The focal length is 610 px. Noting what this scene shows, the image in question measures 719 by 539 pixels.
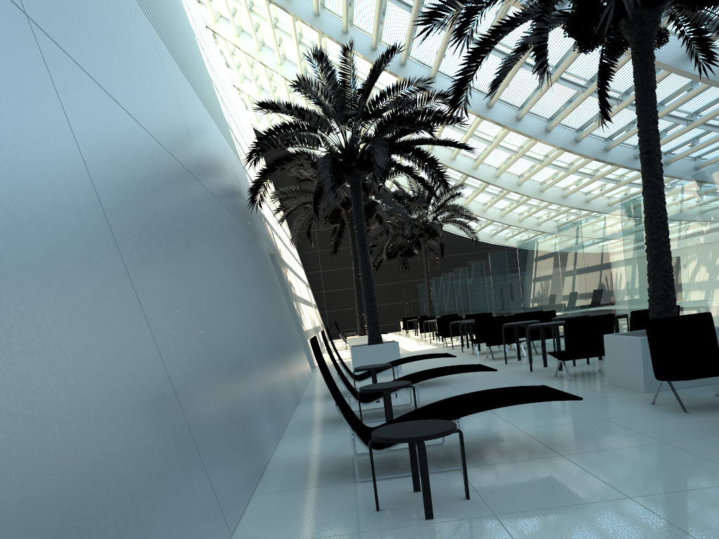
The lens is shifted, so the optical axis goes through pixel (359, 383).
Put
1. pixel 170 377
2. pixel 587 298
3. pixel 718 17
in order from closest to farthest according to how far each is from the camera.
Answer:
1. pixel 170 377
2. pixel 718 17
3. pixel 587 298

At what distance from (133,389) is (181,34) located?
12.0 m

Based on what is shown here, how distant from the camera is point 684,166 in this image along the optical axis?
18.8 m

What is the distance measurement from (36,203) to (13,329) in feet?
2.80

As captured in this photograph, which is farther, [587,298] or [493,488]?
[587,298]

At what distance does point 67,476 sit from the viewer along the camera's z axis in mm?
2182

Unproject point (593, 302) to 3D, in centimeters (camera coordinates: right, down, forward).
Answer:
(471, -162, 1230)

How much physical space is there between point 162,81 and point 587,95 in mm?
11915

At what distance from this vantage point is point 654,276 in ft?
24.3

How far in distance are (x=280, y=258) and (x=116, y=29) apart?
41.3ft

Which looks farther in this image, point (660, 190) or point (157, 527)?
point (660, 190)

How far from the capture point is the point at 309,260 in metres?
37.1

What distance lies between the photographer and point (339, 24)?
18.0 m

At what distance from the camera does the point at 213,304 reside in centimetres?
590

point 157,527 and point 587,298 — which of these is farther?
point 587,298

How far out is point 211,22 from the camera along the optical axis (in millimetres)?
23593

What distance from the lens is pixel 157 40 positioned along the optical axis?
8.59 metres

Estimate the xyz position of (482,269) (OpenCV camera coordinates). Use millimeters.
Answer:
(4187, -3905, 20919)

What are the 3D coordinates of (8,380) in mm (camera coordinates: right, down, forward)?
(-1166, -9, 2036)

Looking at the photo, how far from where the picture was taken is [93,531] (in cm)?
223

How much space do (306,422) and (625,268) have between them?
5.73 meters

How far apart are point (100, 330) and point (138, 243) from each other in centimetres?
137

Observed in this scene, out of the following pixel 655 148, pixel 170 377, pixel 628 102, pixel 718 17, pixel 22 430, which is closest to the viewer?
pixel 22 430
